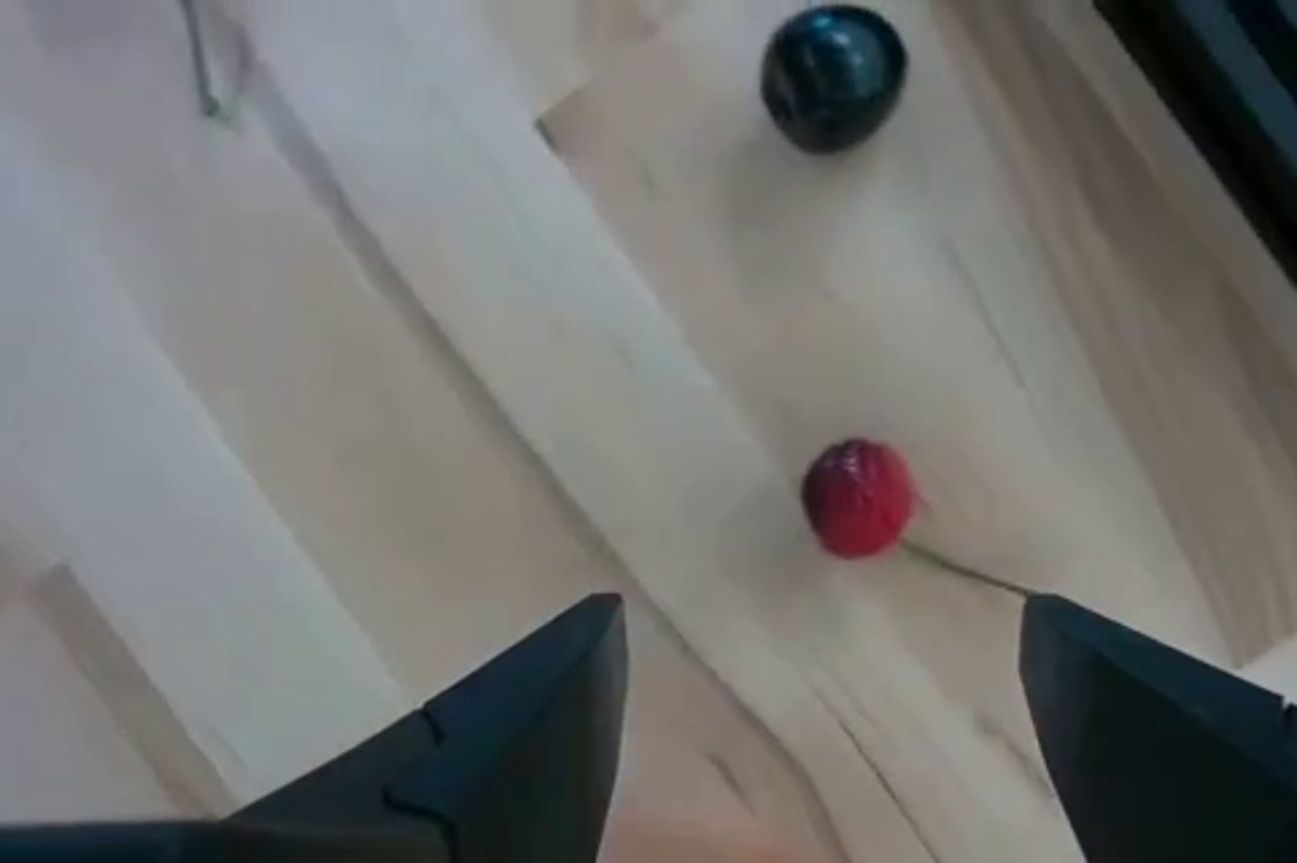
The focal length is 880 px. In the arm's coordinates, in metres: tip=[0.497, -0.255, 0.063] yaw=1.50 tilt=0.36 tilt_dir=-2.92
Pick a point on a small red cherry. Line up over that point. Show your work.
Small red cherry: at (858, 500)
Where the gripper would land: (852, 579)
Error right in the picture ≈ 0.001 m
Error up in the picture ≈ 0.016 m
Picture right, in the arm's axes = (cos(yaw), sin(yaw)) = (cos(1.50), sin(1.50)) = (0.071, 0.997)
Picture up, in the arm's axes = (-sin(yaw), cos(yaw)) = (-0.997, 0.071)
Move = error right * picture right + error up * picture up = 0.001 * (0.071, 0.997) + 0.016 * (-0.997, 0.071) = (-0.016, 0.002) m
Goal = tip + move = (0.497, -0.255) + (-0.016, 0.002) = (0.481, -0.253) m
Length of the move = sqrt((-0.016)^2 + 0.002^2) = 0.016 m
Lined up before the move (within 0.02 m)? 0.016 < 0.02, so yes
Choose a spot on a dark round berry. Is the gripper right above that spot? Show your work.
Dark round berry: at (834, 71)
Where the gripper would land: (852, 579)
Error right in the picture ≈ -0.003 m
Error up in the picture ≈ 0.087 m
Picture right, in the arm's axes = (cos(yaw), sin(yaw)) = (cos(1.50), sin(1.50)) = (0.071, 0.997)
Picture up, in the arm's axes = (-sin(yaw), cos(yaw)) = (-0.997, 0.071)
Move = error right * picture right + error up * picture up = -0.003 * (0.071, 0.997) + 0.087 * (-0.997, 0.071) = (-0.087, 0.003) m
Goal = tip + move = (0.497, -0.255) + (-0.087, 0.003) = (0.410, -0.252) m
Length of the move = sqrt((-0.087)^2 + 0.003^2) = 0.087 m
Lined up (within 0.02 m)? 0.087 >= 0.02, so no
